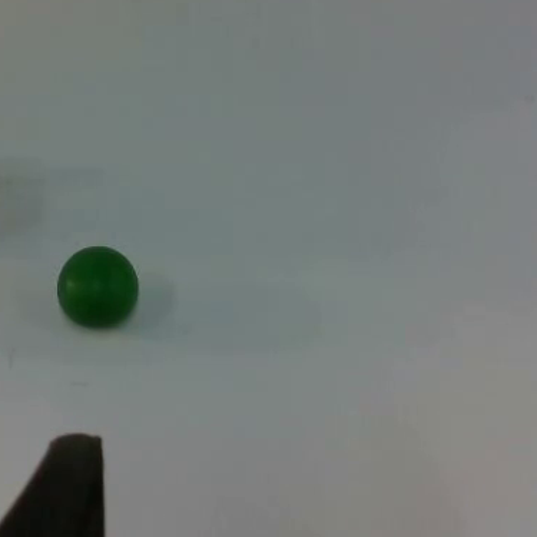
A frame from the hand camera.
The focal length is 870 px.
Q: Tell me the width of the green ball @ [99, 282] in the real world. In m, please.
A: 0.04
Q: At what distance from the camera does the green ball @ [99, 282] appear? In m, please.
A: 0.45
